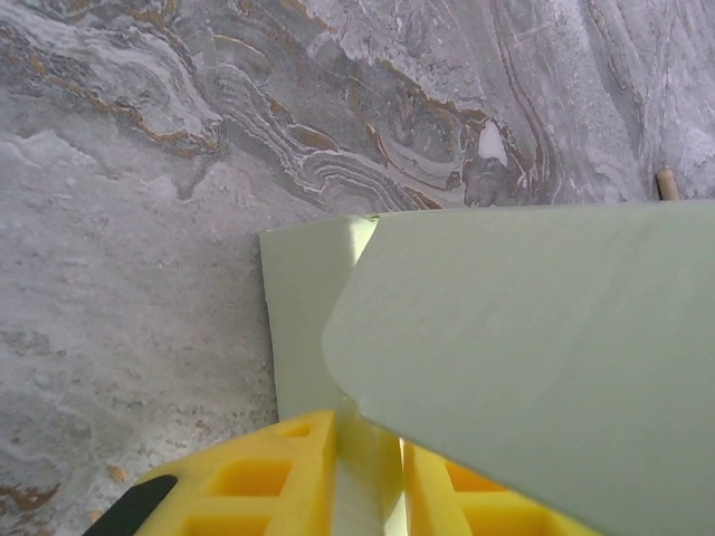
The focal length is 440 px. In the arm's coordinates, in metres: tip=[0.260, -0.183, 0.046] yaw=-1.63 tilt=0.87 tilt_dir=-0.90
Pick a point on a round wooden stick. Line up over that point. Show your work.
Round wooden stick: at (666, 179)
Where the gripper would land: (369, 433)
Offset right in the picture: about 0.324 m
Offset up in the picture: about 0.123 m
Picture right, in the arm's axes = (cos(yaw), sin(yaw)) = (cos(-1.63), sin(-1.63)) = (-0.059, -0.998)
Picture up, in the arm's axes = (-sin(yaw), cos(yaw)) = (0.998, -0.059)
Move = offset right * picture right + offset up * picture up = 0.324 * (-0.059, -0.998) + 0.123 * (0.998, -0.059) = (0.104, -0.331) m
New position = tip + move = (0.260, -0.183) + (0.104, -0.331) = (0.364, -0.514) m
Distance to move = sqrt(0.104^2 + (-0.331)^2) = 0.347 m
Lined up already (within 0.02 m)? 0.347 >= 0.02, so no
